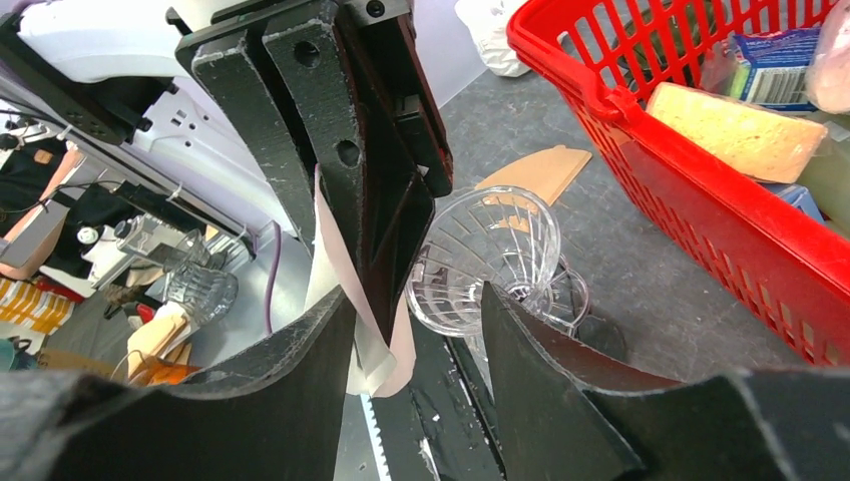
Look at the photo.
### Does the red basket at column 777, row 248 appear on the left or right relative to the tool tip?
right

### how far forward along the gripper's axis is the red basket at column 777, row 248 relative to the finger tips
1.8 cm

